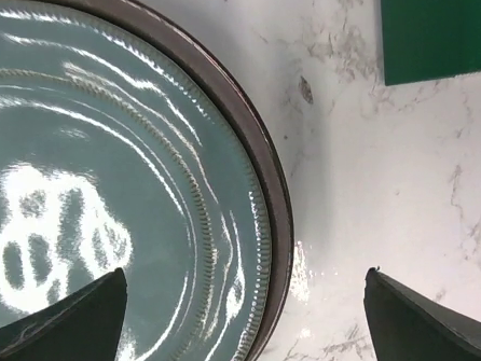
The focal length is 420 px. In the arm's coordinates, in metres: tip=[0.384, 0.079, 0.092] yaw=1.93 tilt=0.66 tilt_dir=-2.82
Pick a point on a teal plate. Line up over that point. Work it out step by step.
Teal plate: pixel (70, 158)
Spot straight below the gripper: (241, 248)
Offset right in the image ≈ -0.079 m
Offset up in the image ≈ 0.041 m
Image right, in the arm's axes = (cos(yaw), sin(yaw)) = (cos(1.93), sin(1.93)) = (-0.352, 0.936)
Image up, in the arm's axes = (-sin(yaw), cos(yaw)) = (-0.936, -0.352)
Move = offset right × image right + offset up × image up = -0.079 × (-0.352, 0.936) + 0.041 × (-0.936, -0.352) = (-0.011, -0.088) m
New position = tip + move = (0.384, 0.079) + (-0.011, -0.088) = (0.373, -0.009) m
Length of the move = √((-0.011)² + (-0.088)²) = 0.089 m
Lined up before moving (within 0.02 m)? 0.089 ≥ 0.02, so no
